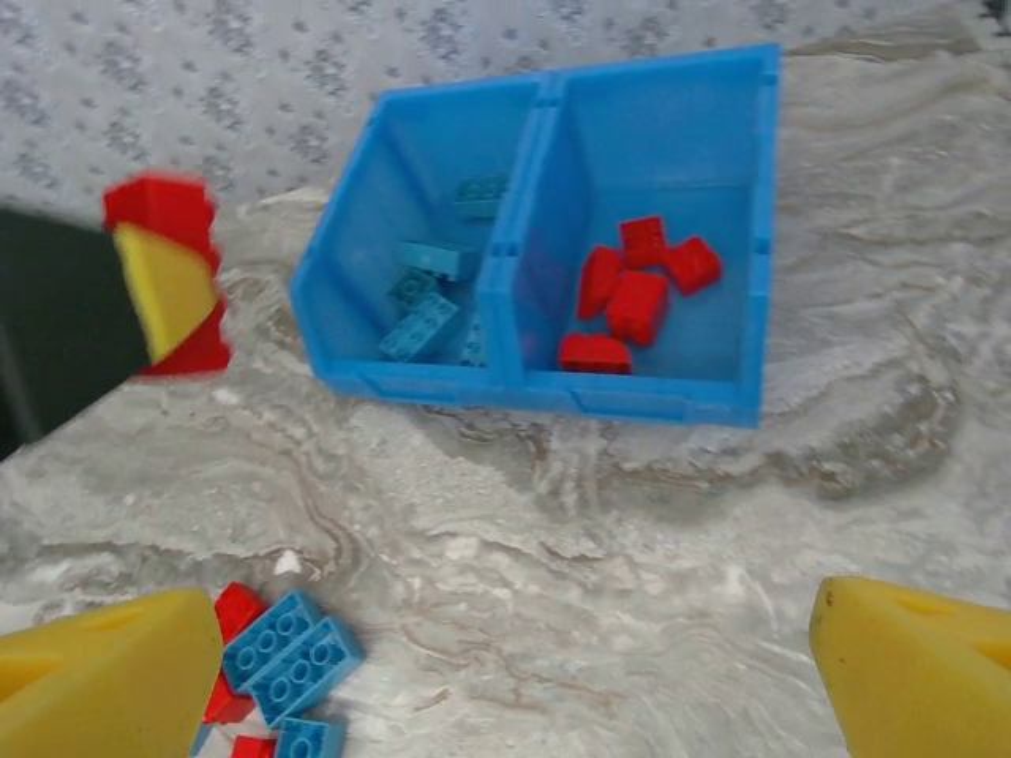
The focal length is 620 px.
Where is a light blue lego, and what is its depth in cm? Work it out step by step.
Location: (422, 332)
Opposite edges: (406, 317), (439, 349)
Size in pixels = sqrt((439 - 406)^2 + (349 - 317)^2) = 46 px
Physical size ≈ 3.7 cm
Distance from the camera = focal length * physical size / size in pixels = 620 * 3.7 / 46 = 49.9 cm
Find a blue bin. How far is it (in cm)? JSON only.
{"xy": [602, 146], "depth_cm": 48.4}
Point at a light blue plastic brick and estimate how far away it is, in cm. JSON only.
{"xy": [293, 615], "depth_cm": 39.9}
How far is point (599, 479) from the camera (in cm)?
40.6
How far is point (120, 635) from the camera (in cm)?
7.5
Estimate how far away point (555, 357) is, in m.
0.440
